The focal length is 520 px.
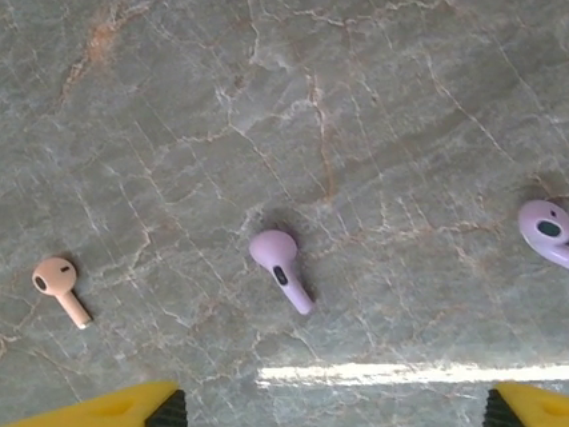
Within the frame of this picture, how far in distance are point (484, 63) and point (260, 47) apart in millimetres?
72

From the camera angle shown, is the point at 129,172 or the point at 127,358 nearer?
the point at 129,172

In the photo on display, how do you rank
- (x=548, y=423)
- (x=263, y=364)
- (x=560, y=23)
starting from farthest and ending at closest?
(x=263, y=364) > (x=560, y=23) > (x=548, y=423)

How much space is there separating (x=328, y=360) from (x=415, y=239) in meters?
0.059

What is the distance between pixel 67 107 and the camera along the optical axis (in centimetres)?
20.9

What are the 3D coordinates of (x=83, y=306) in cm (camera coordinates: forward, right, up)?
(23.3, -8.6, -4.0)

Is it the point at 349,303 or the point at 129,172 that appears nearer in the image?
the point at 349,303

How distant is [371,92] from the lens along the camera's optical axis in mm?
162

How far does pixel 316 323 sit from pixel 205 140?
77 mm

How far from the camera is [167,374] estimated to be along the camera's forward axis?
0.225 meters

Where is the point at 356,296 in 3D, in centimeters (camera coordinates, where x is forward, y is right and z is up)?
(18.2, 2.6, -2.9)

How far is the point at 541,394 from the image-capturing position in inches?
3.15

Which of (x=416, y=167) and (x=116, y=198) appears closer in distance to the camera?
(x=416, y=167)

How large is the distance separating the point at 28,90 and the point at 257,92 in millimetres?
99

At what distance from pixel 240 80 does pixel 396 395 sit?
0.124 m

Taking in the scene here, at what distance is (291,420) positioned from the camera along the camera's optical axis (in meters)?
0.207

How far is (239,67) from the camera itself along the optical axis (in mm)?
177

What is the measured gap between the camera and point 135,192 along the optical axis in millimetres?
207

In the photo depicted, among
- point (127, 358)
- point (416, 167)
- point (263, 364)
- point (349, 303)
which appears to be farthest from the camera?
point (127, 358)

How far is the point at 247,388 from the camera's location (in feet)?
0.692

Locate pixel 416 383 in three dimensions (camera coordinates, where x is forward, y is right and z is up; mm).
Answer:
(182, 47, -61)

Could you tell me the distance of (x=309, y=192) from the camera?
179mm

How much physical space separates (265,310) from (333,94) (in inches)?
3.31
